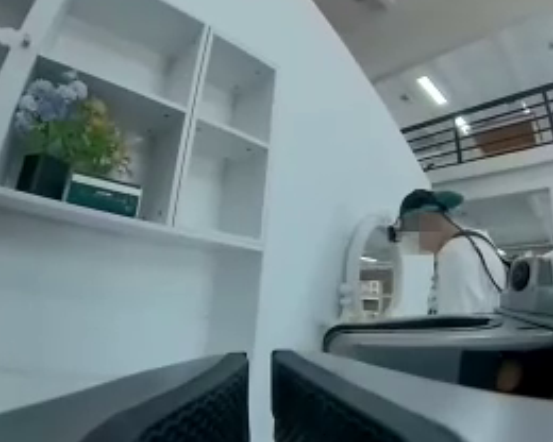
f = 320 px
How much distance separates the camera from the green pack at (x=103, y=198) (cm)?
66 cm
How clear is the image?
It is bright but somewhat soft, with little fine detail.
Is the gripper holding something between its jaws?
No, it's empty.
How far away from the viewer does the spot at (x=443, y=43) sit (cm)?
498 cm
quick check: the flower pot at (x=39, y=177) or the spot at (x=481, y=92) closer to cam?
The flower pot at (x=39, y=177)
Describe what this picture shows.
A gripper's two dark jaws point towards a white wall with white shelves, where flowers in a dark pot sit beside a green and white box. On the right, a person in a cap and white top is near a white-framed mirror, with a grey piece of equipment in front. A balcony with a dark railing can be seen in the upper right.
